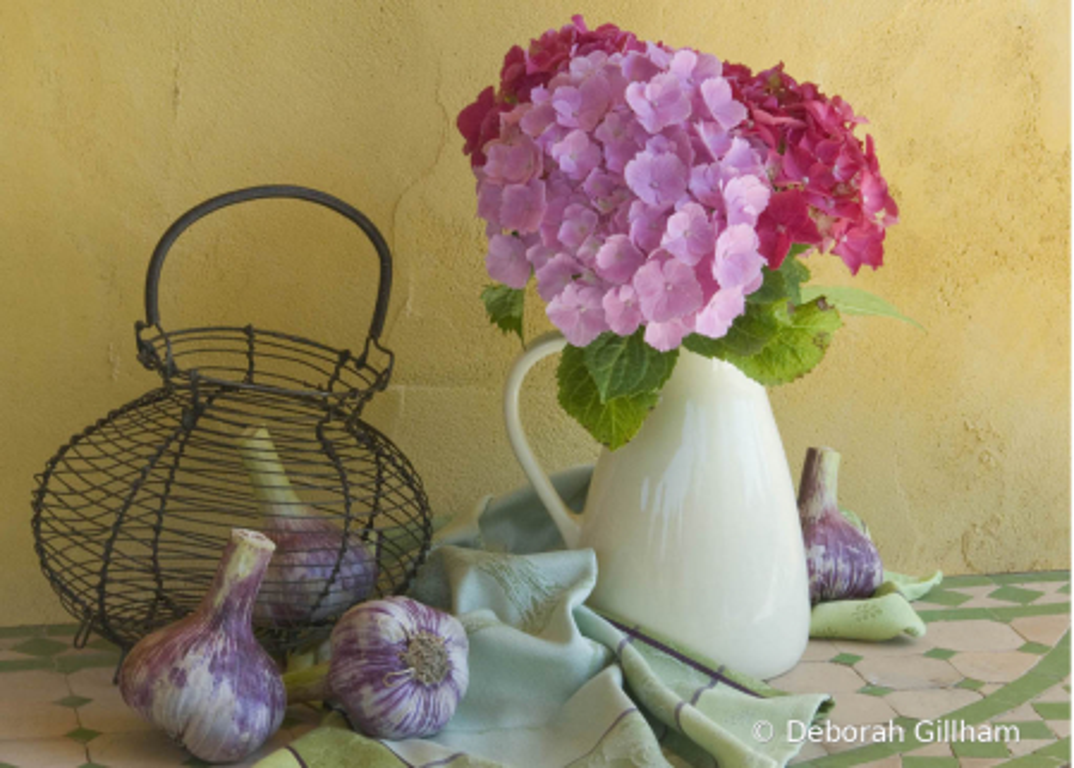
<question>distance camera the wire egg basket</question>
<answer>68.7 centimetres</answer>
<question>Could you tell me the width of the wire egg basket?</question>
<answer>16.6 centimetres</answer>
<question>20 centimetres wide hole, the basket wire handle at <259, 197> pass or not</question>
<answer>yes</answer>
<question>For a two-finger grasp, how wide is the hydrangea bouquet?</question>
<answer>16.7 centimetres</answer>
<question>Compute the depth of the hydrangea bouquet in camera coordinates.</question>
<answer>61.8 centimetres</answer>
